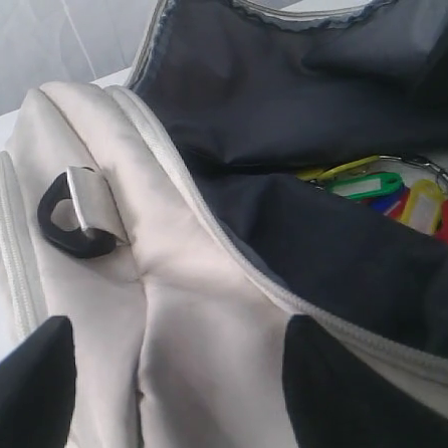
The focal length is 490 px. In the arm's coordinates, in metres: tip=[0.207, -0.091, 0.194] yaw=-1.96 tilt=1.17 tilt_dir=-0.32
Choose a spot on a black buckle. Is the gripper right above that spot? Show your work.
Black buckle: pixel (75, 213)
Spot straight below the gripper: (194, 405)
Gap right in the image ~ -0.046 m
Gap up in the image ~ 0.083 m
Image right, in the arm's axes = (cos(yaw), sin(yaw)) = (cos(-1.96), sin(-1.96)) = (-0.379, -0.925)
Image up, in the arm's axes = (-sin(yaw), cos(yaw)) = (0.925, -0.379)
Move = gap right * image right + gap up * image up = -0.046 * (-0.379, -0.925) + 0.083 * (0.925, -0.379) = (0.094, 0.011) m
Goal = tip + move = (0.207, -0.091) + (0.094, 0.011) = (0.301, -0.080) m
Length of the move = sqrt(0.094**2 + 0.011**2) = 0.095 m
Lined up (within 0.02 m)? 0.095 >= 0.02, so no
